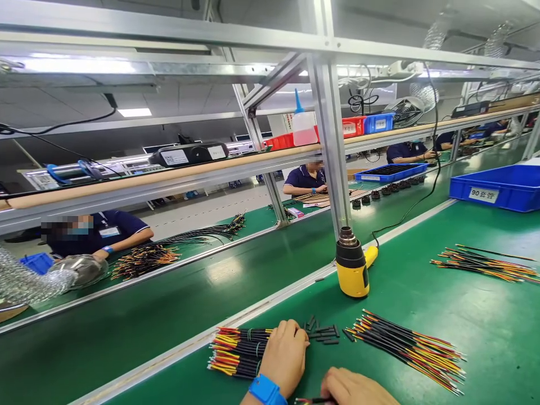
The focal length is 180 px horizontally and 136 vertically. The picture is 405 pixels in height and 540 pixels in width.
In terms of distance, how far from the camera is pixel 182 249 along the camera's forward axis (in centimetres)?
95.8

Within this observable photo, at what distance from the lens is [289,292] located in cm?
53.0

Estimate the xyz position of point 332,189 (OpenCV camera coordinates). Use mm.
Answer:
(172, -45, 476)

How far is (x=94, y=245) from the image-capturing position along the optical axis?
1.321 metres

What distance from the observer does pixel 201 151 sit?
35.0 centimetres

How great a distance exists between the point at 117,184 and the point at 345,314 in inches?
23.23

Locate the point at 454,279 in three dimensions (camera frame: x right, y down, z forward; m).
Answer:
(0.492, 0.272, 0.443)

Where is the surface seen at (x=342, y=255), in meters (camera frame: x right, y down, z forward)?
(0.172, 0.165, 0.409)

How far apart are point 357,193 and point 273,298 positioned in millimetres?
1079

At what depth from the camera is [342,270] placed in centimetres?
42.8

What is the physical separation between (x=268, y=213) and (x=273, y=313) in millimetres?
948

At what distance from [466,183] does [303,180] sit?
93.3cm

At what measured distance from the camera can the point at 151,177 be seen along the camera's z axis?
1.037 ft

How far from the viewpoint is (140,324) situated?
0.765 meters

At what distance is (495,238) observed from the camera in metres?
0.573

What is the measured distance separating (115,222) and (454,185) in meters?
2.009

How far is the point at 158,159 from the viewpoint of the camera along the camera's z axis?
14.09 inches
